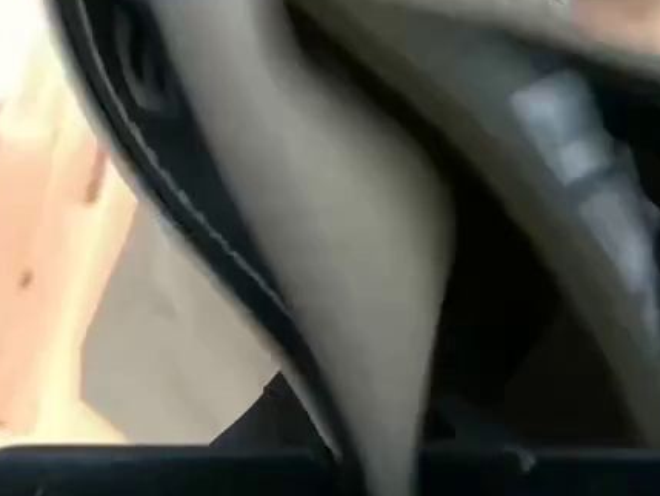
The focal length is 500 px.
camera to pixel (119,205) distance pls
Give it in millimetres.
Pixel (119,205) sits about 332 mm away.

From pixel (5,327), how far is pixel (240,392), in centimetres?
They're about 16.9 cm apart.

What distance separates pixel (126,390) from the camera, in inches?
Approximately 11.9 in.

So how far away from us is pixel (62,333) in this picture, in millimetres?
I'd estimate 313 mm.

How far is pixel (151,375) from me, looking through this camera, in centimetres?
About 30.4 cm from the camera.

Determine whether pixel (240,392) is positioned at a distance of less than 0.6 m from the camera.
Yes.

